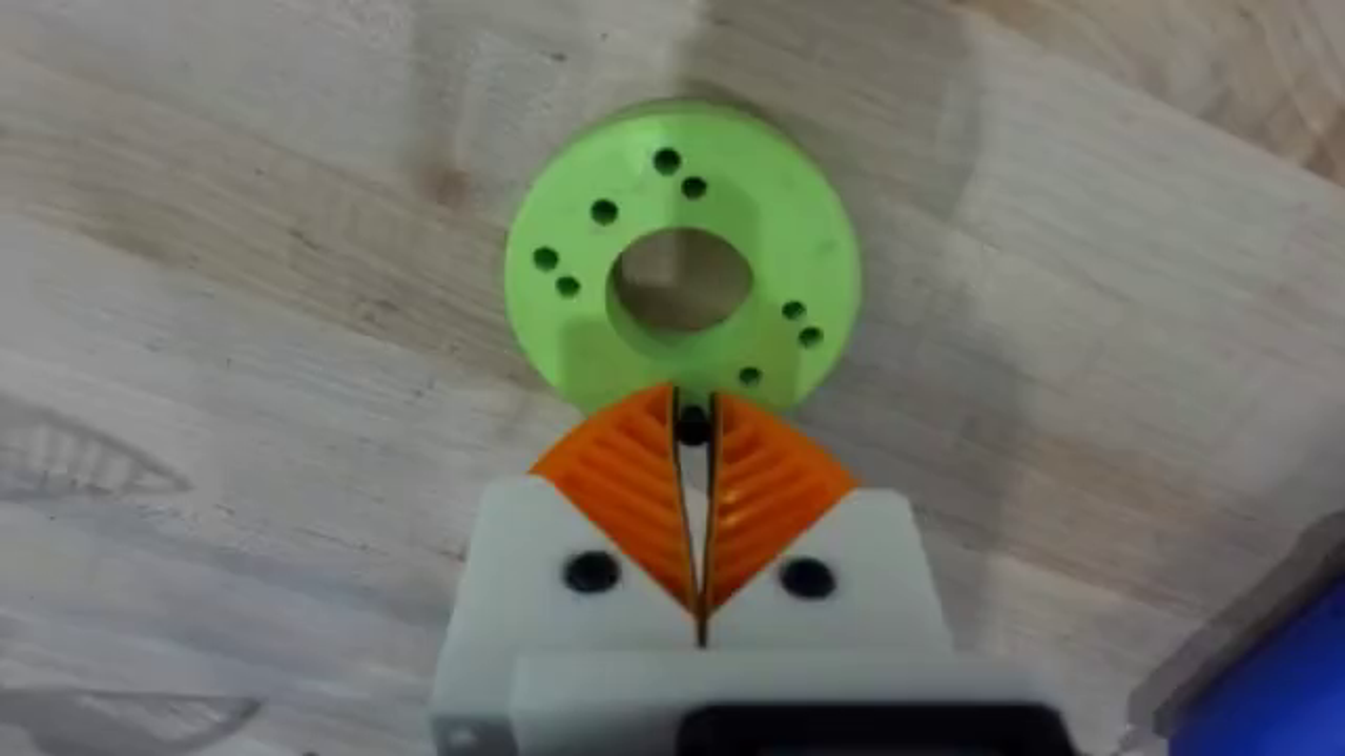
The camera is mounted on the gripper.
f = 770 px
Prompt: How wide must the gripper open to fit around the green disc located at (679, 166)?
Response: It's about 8.4 centimeters across.

